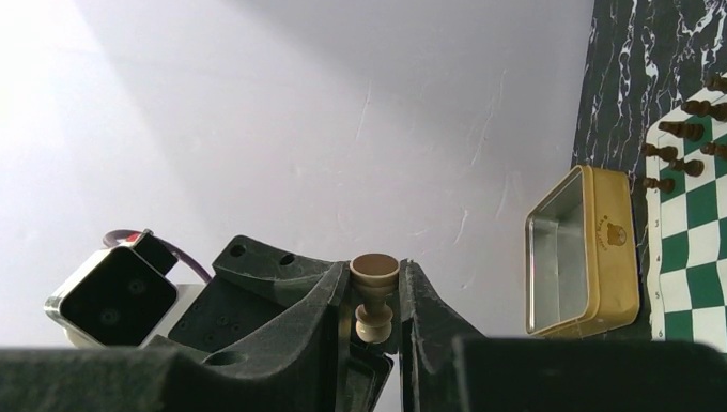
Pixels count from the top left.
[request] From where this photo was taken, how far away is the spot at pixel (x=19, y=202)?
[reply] 72.9 cm
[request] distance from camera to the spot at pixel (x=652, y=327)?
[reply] 43.3 cm
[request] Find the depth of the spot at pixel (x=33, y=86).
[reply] 73.3 cm
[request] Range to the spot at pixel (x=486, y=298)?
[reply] 72.7 cm
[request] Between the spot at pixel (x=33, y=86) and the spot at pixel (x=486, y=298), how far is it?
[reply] 76.3 cm
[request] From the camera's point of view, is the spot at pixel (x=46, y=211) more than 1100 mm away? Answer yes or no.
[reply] No
